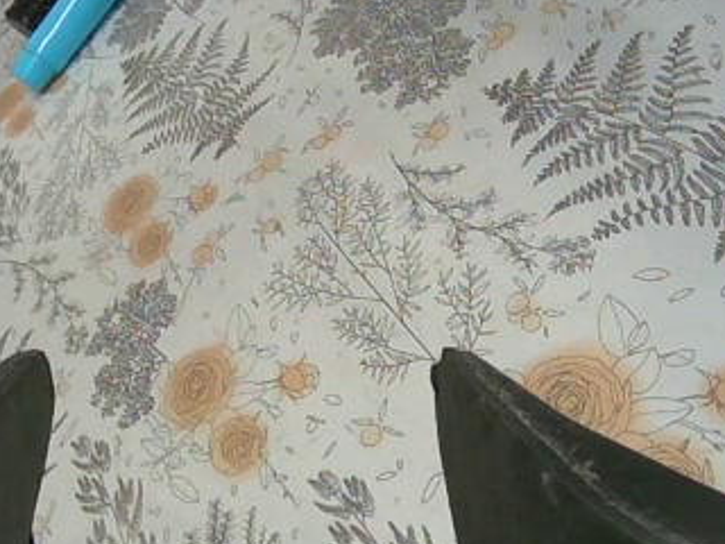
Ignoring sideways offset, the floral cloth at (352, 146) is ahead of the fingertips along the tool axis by 247 mm.
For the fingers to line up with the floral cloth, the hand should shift 51 mm right.
